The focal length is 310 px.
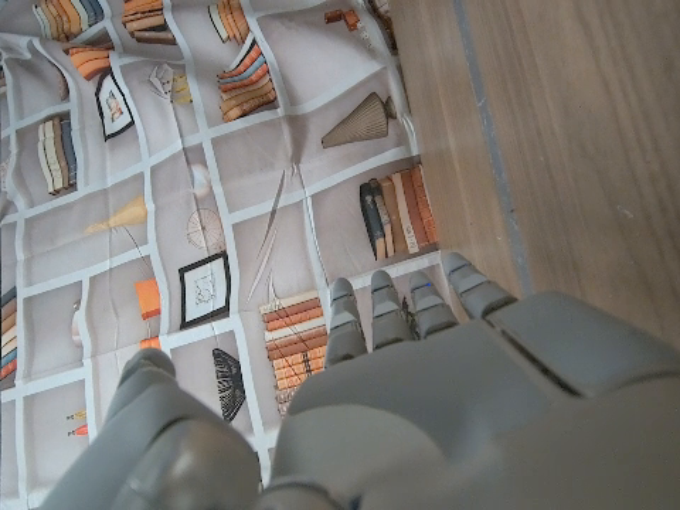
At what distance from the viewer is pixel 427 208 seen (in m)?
0.516

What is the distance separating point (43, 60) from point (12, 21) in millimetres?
147

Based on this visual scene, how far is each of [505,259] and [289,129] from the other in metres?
0.445

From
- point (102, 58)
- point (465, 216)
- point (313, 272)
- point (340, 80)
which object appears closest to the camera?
point (465, 216)

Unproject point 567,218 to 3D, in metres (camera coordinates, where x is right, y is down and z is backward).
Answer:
(0.122, -0.018, -0.171)

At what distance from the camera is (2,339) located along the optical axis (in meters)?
0.610

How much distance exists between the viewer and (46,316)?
601mm

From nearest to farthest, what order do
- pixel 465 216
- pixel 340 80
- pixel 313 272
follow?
pixel 465 216
pixel 313 272
pixel 340 80

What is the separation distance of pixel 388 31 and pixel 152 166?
490mm

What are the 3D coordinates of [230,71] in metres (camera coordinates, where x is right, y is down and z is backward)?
(-0.216, -0.331, -0.628)

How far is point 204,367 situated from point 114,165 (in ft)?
1.385

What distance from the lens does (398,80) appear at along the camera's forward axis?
542 mm

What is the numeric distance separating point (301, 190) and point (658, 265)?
0.492 metres

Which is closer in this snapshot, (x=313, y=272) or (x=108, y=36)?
(x=313, y=272)

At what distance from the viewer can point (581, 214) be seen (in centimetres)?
15.9

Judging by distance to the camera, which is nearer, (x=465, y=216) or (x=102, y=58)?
(x=465, y=216)

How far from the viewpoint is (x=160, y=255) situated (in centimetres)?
57.6

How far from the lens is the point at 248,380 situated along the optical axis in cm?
51.5

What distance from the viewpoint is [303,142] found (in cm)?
57.7

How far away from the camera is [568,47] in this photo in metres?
0.148

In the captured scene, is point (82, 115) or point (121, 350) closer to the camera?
point (121, 350)

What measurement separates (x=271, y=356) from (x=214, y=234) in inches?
8.91

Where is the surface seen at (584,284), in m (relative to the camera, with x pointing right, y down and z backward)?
(0.129, 0.014, -0.167)
